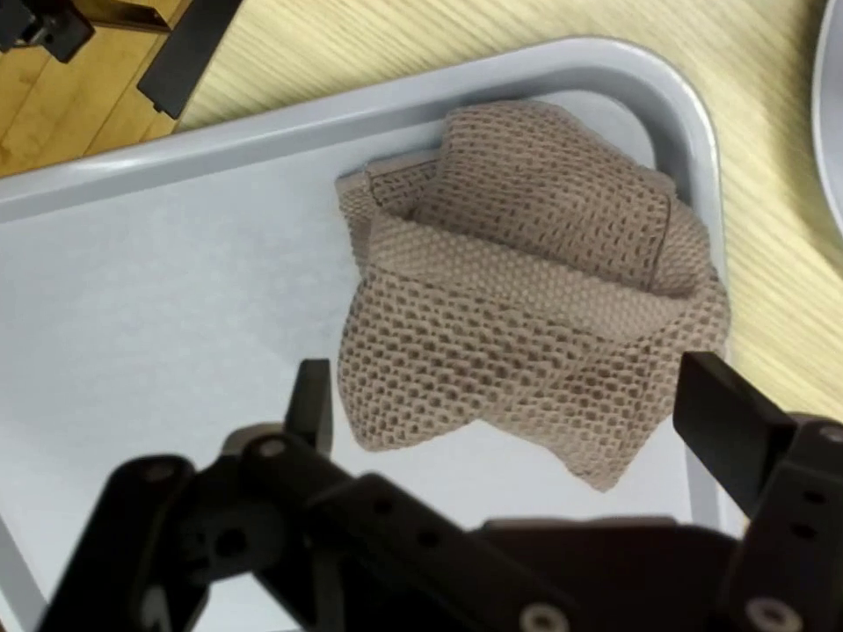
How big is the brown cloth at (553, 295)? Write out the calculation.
True span ≈ 12.8 cm
Opposite edges: (354, 297), (724, 294)
Apparent span = √((724 - 354)² + (297 - 294)²) = 370 px
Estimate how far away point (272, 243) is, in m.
0.30
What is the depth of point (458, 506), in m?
0.34
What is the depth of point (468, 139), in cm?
23.6
